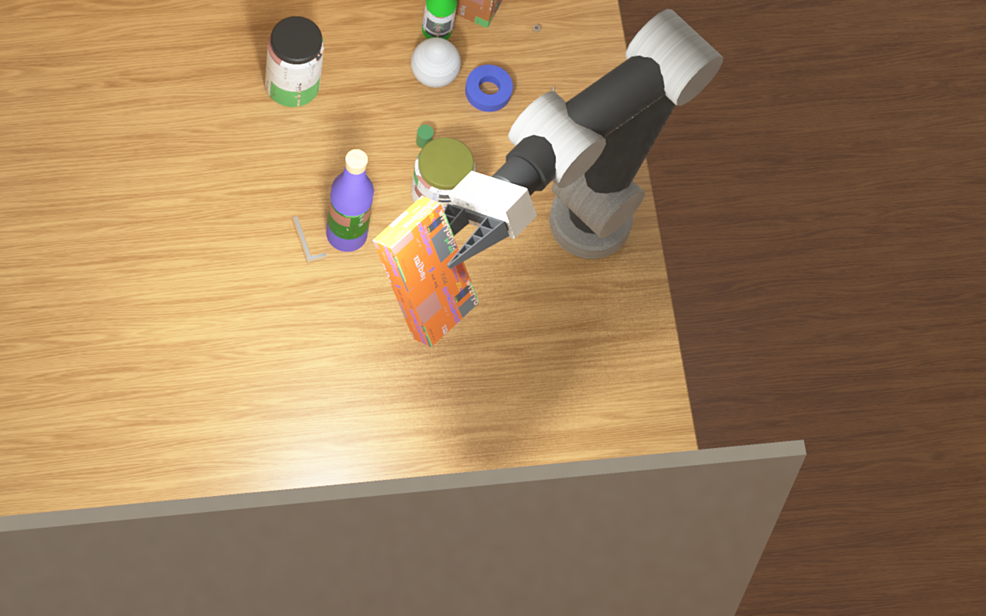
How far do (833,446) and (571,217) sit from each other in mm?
918

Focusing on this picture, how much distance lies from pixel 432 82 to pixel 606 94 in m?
0.44

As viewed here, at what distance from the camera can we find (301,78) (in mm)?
5175

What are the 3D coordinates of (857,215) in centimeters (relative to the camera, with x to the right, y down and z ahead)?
(61.7, -15.7, 608.5)

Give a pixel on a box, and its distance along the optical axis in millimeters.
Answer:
[426,271], 4749 millimeters

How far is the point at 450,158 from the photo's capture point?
202.11 inches

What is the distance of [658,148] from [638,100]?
121.5cm

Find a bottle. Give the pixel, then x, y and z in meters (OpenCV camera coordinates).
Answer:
(350,205), at (-0.199, -0.144, 5.038)

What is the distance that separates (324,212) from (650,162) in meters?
1.04

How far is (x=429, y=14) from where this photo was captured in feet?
17.28

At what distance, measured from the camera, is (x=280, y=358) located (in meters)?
5.08

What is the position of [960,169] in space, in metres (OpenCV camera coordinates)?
(0.798, -0.236, 6.141)

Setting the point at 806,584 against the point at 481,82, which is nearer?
the point at 481,82

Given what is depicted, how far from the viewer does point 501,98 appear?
5276 mm

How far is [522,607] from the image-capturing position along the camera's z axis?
190.66 inches

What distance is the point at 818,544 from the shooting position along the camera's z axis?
19.097 feet

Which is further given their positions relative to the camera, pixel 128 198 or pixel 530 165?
pixel 128 198

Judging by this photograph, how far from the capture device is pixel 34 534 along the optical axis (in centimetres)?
435.5

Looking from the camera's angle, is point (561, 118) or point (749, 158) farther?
point (749, 158)
